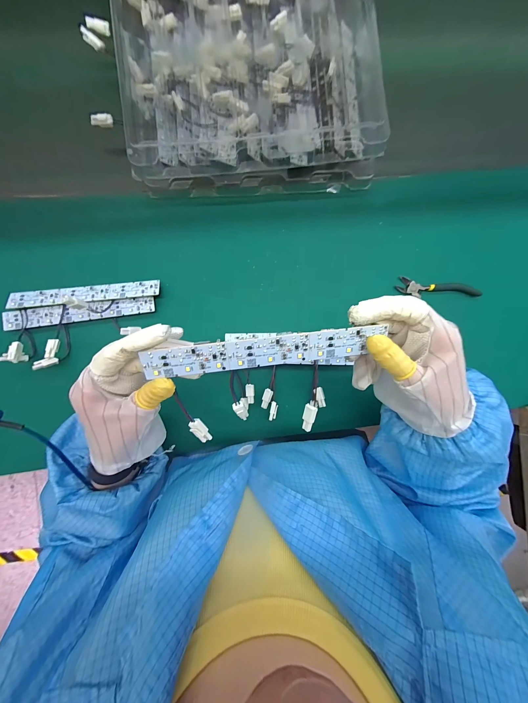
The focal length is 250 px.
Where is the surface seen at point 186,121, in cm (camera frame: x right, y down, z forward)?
(-10.2, -30.3, 32.7)

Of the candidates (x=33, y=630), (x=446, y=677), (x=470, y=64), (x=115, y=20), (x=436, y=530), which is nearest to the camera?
(x=446, y=677)

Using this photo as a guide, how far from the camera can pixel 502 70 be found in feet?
1.921

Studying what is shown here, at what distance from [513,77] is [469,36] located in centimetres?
15.0

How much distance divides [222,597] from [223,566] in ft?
0.060

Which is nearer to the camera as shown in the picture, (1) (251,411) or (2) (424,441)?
(2) (424,441)

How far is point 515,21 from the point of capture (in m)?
0.536

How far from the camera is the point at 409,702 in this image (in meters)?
0.142

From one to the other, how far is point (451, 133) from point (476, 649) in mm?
1067

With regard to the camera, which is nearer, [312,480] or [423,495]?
[312,480]

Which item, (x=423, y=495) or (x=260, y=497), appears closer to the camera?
(x=260, y=497)

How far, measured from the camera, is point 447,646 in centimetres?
14.3

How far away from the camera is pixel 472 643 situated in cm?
14.4

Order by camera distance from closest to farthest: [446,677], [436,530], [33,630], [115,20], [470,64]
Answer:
[446,677] → [33,630] → [436,530] → [115,20] → [470,64]

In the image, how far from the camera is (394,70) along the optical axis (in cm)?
72.0

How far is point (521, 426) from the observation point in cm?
39.5

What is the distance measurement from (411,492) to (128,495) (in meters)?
0.330

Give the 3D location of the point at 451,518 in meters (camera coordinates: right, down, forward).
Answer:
(0.205, 0.184, 0.272)

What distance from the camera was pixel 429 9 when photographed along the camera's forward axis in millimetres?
611

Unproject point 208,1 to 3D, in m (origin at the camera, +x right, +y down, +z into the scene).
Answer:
(-0.073, -0.462, 0.328)

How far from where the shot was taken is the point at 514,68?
569mm

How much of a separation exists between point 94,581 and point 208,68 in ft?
1.907

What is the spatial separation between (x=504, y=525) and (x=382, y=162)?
102.1cm
